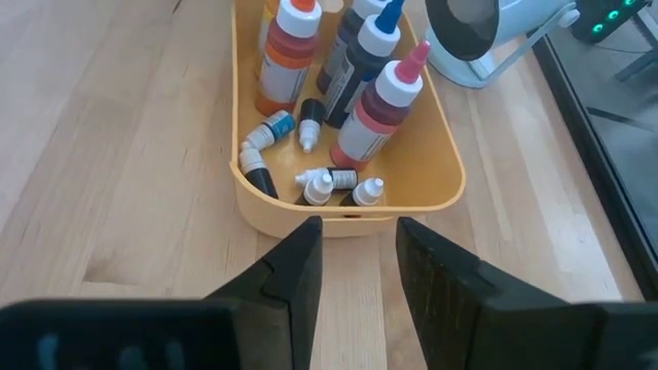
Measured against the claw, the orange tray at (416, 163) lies right.
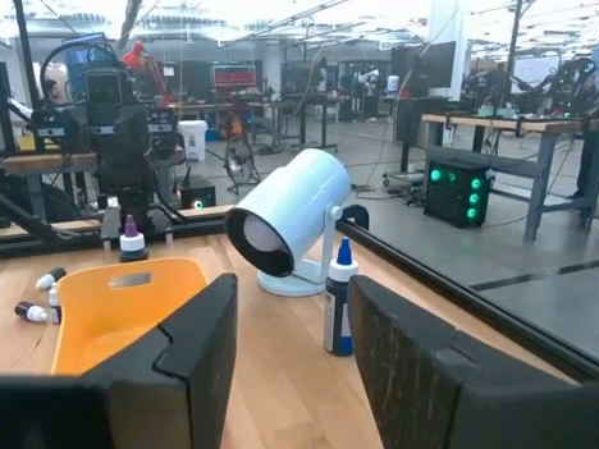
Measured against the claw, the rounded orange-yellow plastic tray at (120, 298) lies left.
